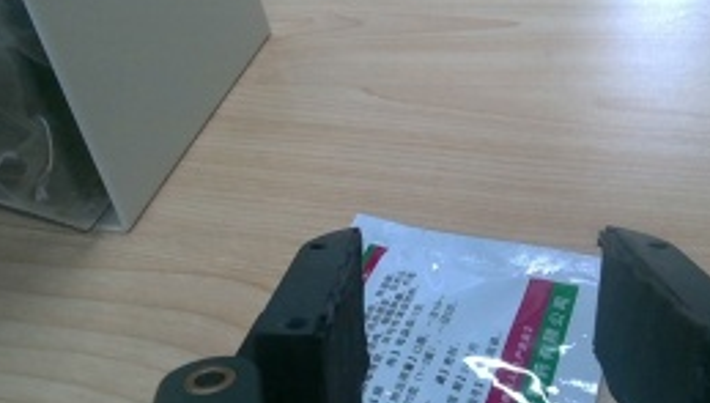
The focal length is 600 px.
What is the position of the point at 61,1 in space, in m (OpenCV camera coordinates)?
(-0.083, -0.057, 0.187)

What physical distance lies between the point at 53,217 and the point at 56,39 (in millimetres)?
55

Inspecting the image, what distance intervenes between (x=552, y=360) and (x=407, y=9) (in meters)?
0.194

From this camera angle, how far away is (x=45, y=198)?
0.649ft

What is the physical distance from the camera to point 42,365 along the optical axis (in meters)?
0.187

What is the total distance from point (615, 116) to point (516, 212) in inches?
2.28

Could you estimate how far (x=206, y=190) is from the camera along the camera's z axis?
225 millimetres

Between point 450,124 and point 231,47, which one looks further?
point 231,47

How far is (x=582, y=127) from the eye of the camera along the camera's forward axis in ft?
0.681

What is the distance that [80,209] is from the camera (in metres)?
0.210

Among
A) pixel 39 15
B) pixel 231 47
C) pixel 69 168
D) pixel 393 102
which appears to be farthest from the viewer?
pixel 231 47

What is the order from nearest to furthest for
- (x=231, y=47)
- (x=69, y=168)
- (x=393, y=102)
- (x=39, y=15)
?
(x=39, y=15) → (x=69, y=168) → (x=393, y=102) → (x=231, y=47)

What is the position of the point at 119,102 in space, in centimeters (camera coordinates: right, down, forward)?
(-7.6, -3.2, 20.9)

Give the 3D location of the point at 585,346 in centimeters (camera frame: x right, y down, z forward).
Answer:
(5.9, 3.7, 14.5)

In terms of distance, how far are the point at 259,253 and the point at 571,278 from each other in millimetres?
99

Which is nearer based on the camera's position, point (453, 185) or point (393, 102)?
point (453, 185)

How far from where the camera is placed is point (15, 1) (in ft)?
0.601

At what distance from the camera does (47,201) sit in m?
0.199

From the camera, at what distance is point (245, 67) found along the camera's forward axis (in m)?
0.276

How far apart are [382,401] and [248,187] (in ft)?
0.342

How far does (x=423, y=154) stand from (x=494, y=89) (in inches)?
1.75

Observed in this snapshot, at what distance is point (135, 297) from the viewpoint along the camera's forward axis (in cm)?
19.7

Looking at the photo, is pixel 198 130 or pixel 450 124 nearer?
pixel 450 124
